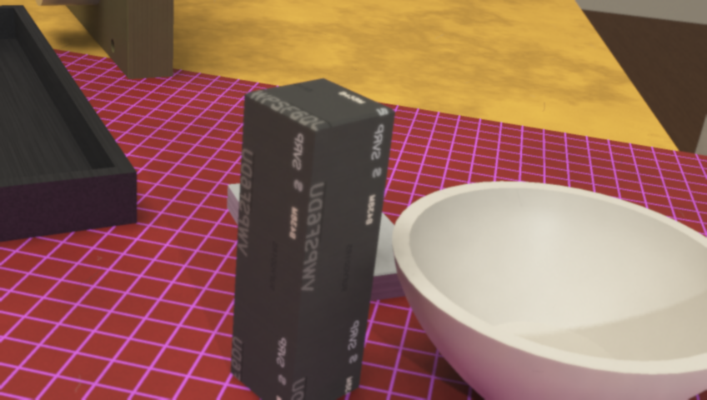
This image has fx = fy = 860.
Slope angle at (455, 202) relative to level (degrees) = 77
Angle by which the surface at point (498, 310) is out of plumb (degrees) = 43
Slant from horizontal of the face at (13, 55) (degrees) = 0
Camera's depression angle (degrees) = 26
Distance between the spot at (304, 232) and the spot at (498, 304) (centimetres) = 9
